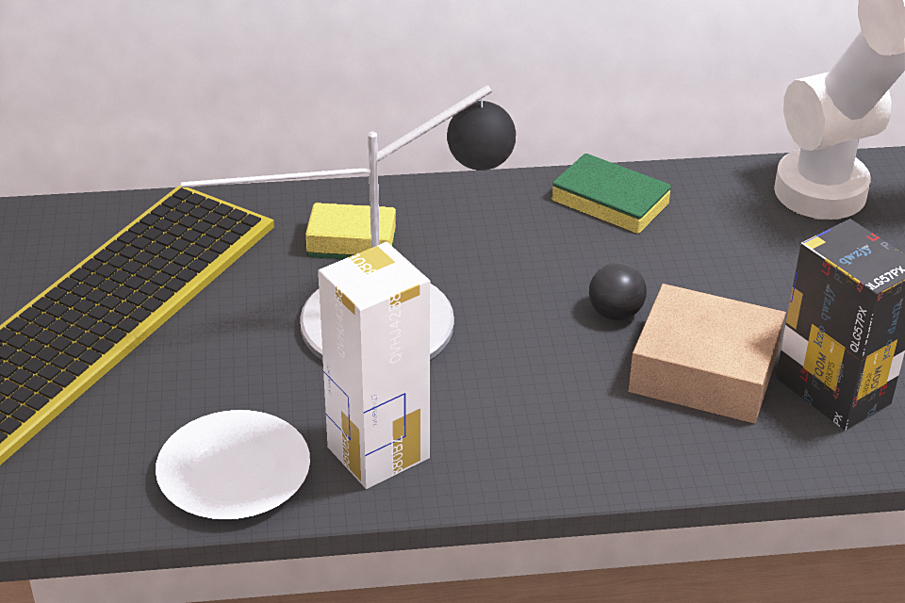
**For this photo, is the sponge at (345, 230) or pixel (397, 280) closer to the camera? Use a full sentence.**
Comparing how far the sponge at (345, 230) and pixel (397, 280) are from the camera, the nearer is pixel (397, 280).

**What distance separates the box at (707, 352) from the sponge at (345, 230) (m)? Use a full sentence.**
Measured in 3D, the distance from the box at (707, 352) to the sponge at (345, 230) is 0.42 m.

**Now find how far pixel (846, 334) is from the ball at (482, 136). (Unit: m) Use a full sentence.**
The 3D distance between the ball at (482, 136) and pixel (846, 334) comes to 0.38 m.

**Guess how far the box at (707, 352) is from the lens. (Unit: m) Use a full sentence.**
From the lens, the box at (707, 352) is about 1.51 m away.

